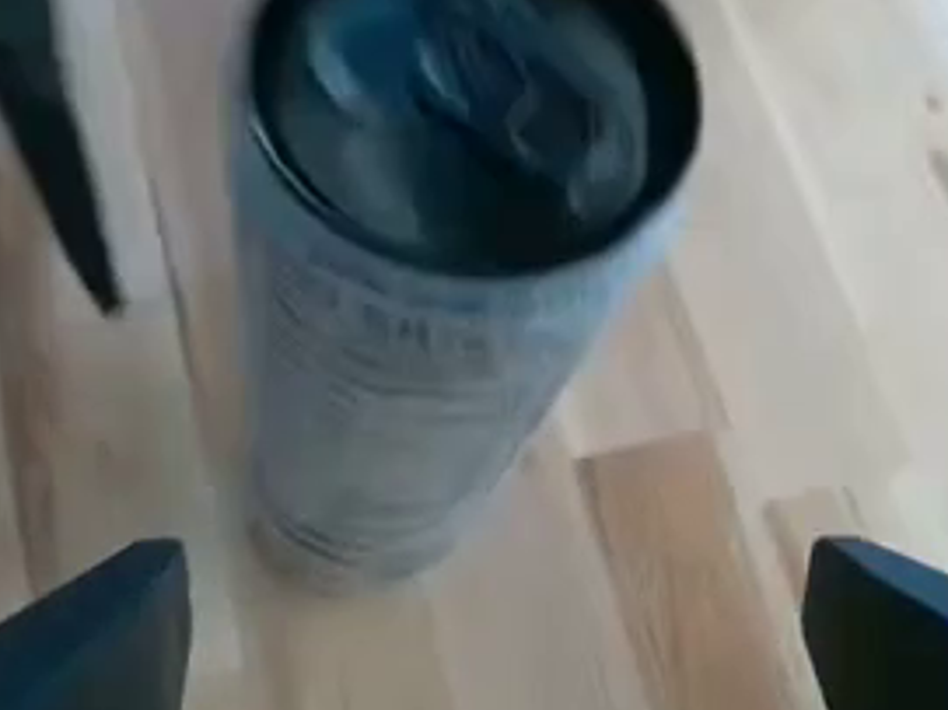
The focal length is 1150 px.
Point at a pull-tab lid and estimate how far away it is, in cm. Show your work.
Location: (449, 78)
Edge pixels: (260, 106), (645, 106)
Apparent size = 645 − 260 = 385 px
Physical size ≈ 4.5 cm
Distance from the camera = focal length × physical size ÷ apparent size = 1150 × 4.5 ÷ 385 = 13.4 cm
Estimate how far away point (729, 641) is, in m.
0.272
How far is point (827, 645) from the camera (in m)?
0.103
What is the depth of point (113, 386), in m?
0.277
